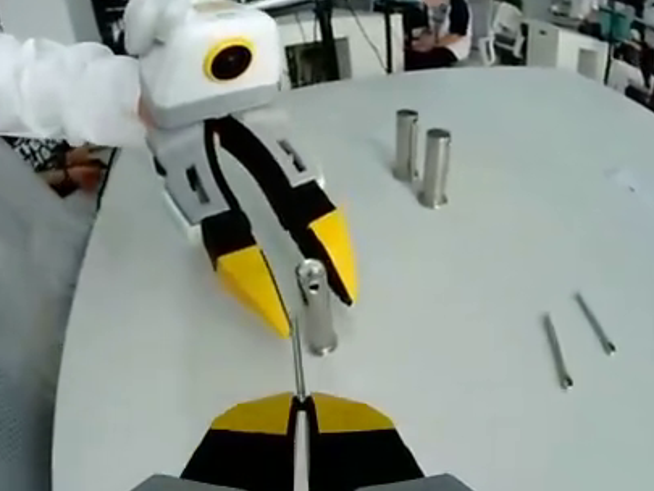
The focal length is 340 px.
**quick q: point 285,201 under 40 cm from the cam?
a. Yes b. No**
a.

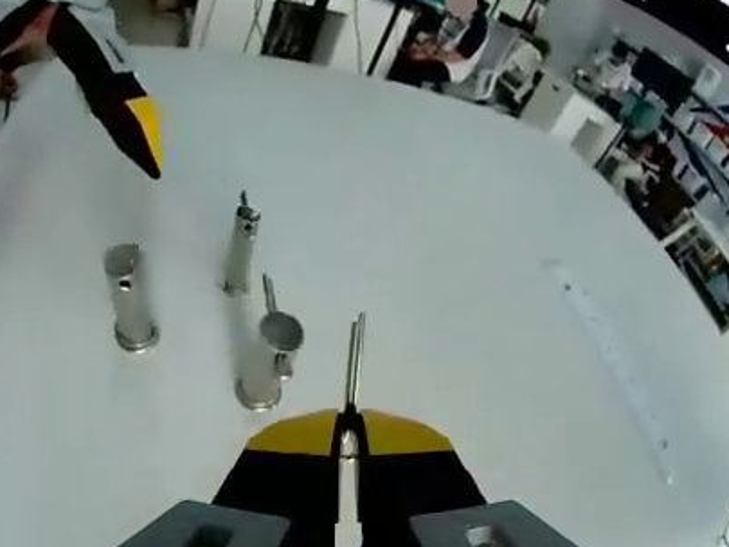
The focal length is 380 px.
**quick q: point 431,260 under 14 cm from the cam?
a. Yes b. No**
b.

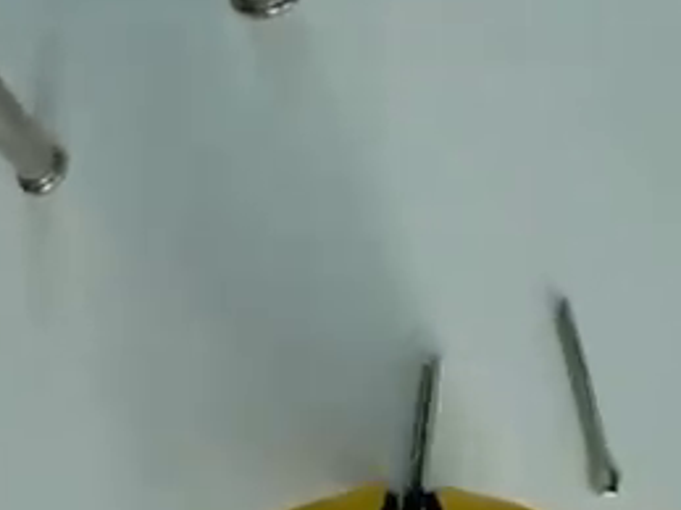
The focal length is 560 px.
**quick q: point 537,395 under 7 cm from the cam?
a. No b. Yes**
a.

